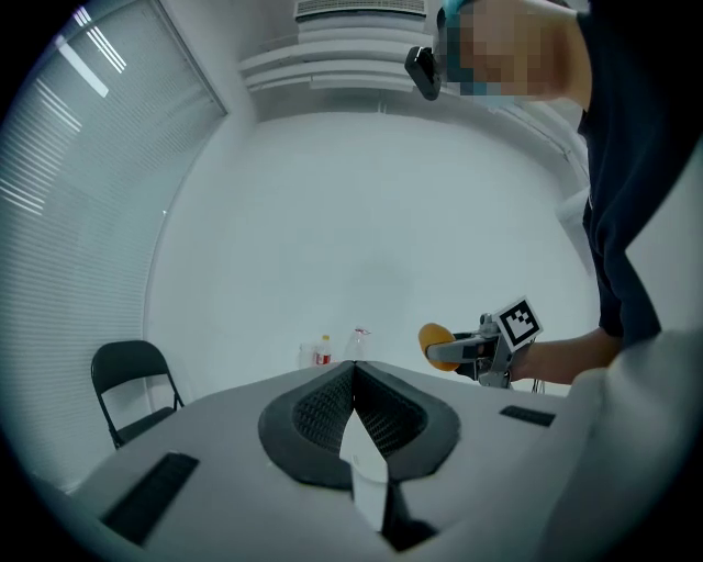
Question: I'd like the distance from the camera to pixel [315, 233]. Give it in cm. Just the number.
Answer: 86.9

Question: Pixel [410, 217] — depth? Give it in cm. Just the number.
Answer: 86.0

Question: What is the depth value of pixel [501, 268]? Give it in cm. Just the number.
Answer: 78.2

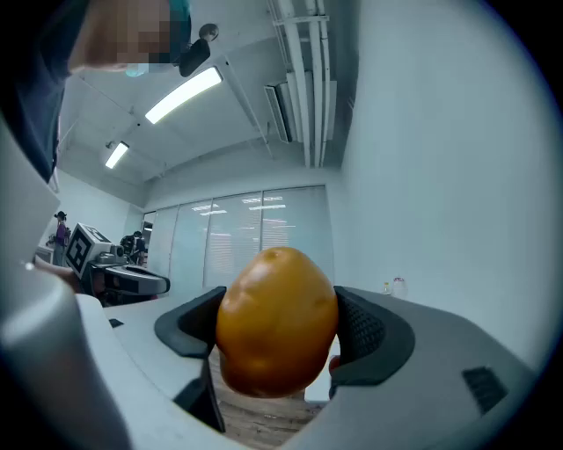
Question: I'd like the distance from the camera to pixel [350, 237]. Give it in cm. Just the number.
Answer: 187.8

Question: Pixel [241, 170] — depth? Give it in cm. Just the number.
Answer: 275.3

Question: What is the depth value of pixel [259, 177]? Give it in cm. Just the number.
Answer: 258.3

